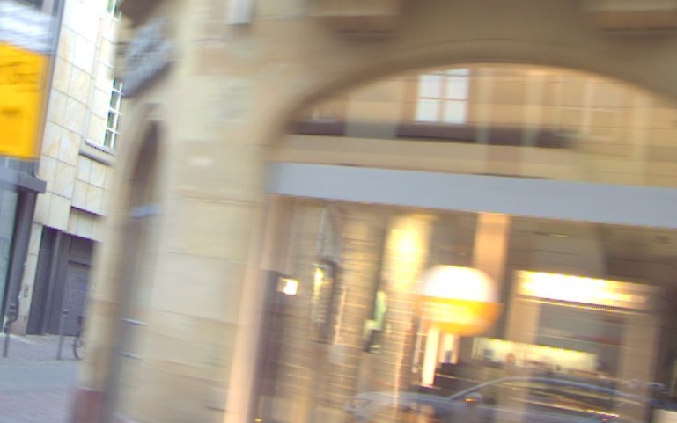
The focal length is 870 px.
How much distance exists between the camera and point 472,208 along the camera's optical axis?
20.8 feet

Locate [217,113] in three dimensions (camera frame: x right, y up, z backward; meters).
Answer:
(-0.95, 0.74, -6.80)

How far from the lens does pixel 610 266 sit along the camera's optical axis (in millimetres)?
17736

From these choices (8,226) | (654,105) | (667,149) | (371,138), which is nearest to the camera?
(654,105)

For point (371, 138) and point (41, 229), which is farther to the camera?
point (41, 229)

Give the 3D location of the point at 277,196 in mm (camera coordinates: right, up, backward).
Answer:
(-478, 113, -6778)

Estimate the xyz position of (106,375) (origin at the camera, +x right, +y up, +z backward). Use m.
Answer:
(-2.33, -1.58, -8.45)

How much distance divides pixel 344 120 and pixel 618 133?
2.36m

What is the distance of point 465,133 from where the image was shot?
28.7ft

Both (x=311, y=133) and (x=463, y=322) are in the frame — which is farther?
(x=311, y=133)

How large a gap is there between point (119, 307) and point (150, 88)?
2.15 metres

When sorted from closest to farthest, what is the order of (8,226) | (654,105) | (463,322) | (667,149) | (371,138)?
(463,322) → (654,105) → (667,149) → (371,138) → (8,226)

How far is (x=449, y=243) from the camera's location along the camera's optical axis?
48.0 feet

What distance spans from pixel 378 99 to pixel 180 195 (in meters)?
2.08

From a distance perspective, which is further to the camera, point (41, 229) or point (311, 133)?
point (41, 229)

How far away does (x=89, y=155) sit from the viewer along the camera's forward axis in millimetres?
25931

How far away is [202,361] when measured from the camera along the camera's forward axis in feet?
21.3

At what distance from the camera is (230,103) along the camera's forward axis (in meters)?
6.78

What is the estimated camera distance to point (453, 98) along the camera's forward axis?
7.65 metres

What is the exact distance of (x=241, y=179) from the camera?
667cm

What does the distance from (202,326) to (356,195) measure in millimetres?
1489

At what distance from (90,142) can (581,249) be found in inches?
677

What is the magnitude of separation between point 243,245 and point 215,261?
247mm
